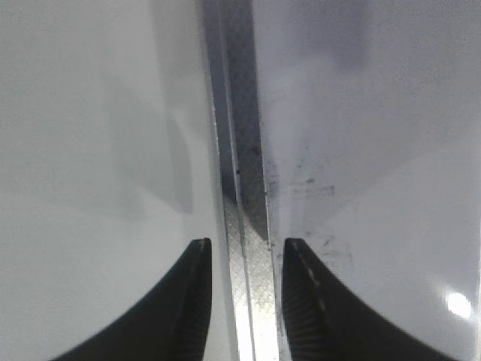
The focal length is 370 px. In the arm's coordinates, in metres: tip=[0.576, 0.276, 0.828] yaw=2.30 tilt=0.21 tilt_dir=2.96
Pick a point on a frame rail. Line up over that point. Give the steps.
Frame rail: pixel (240, 189)
Spot straight below the gripper: (240, 251)
Offset right in the picture: about 0.000 m
Offset up in the picture: about 0.024 m
Picture right, in the arm's axes = (cos(yaw), sin(yaw)) = (cos(2.30), sin(2.30)) = (-0.666, 0.746)
Picture up, in the arm's axes = (-sin(yaw), cos(yaw)) = (-0.746, -0.666)
Move = offset right * picture right + offset up * picture up = 0.000 * (-0.666, 0.746) + 0.024 * (-0.746, -0.666) = (-0.018, -0.016) m
Target = tip + move = (0.576, 0.276) + (-0.018, -0.016) = (0.558, 0.260) m
Length of the move = sqrt((-0.018)^2 + (-0.016)^2) = 0.024 m
Lined up already (within 0.02 m)? 0.024 >= 0.02, so no
